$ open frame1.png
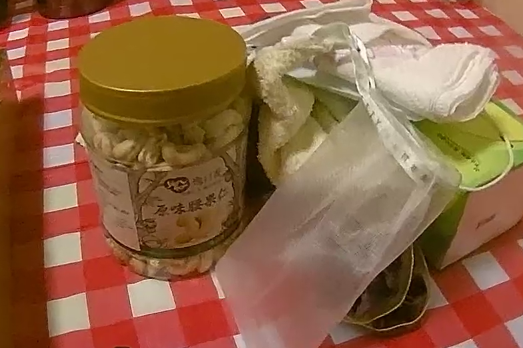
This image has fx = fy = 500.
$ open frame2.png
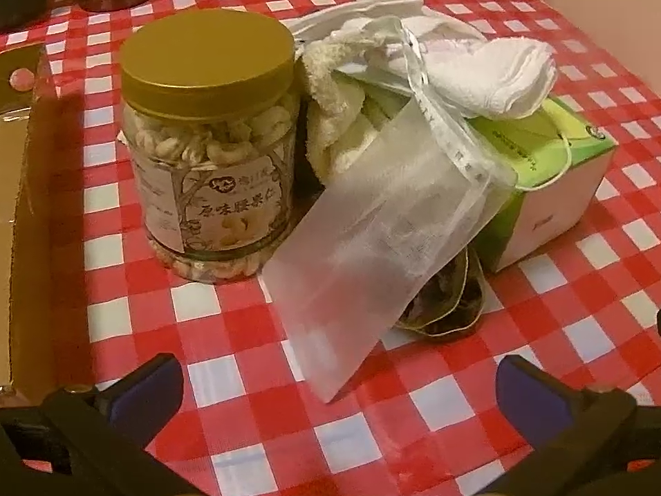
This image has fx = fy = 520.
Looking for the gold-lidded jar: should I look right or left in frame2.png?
left
